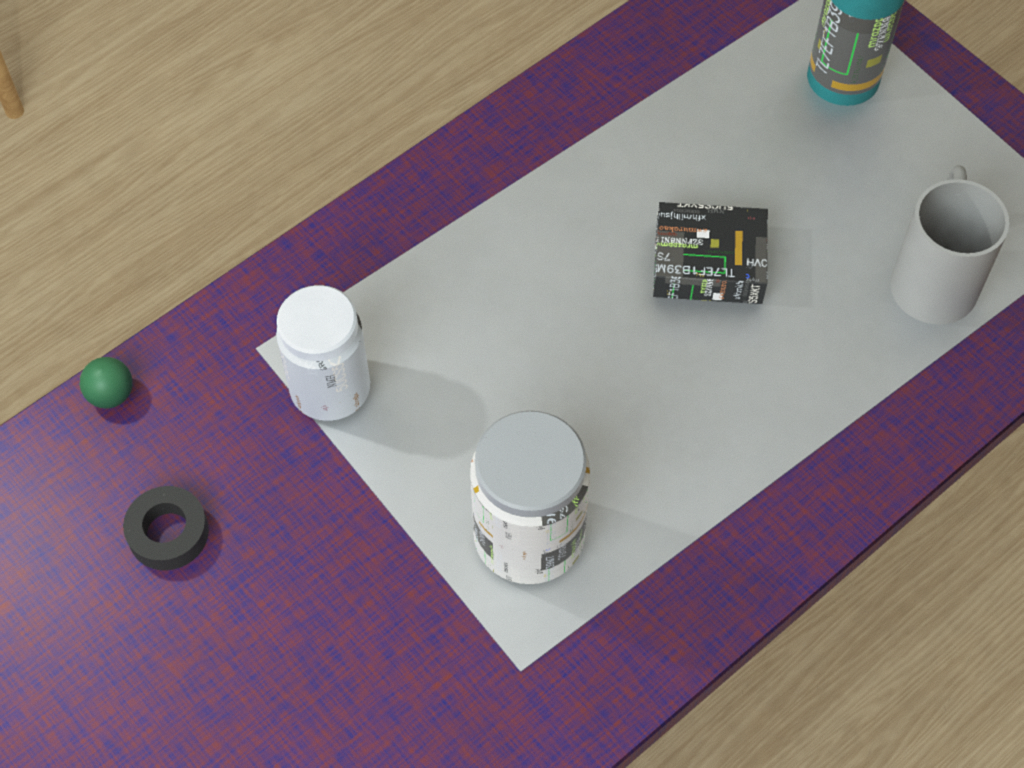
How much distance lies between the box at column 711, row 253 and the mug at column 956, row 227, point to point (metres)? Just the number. 0.19
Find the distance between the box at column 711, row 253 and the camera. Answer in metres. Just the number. 1.34
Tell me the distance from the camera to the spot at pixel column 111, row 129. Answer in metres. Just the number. 2.57
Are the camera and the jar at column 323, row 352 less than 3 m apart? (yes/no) yes
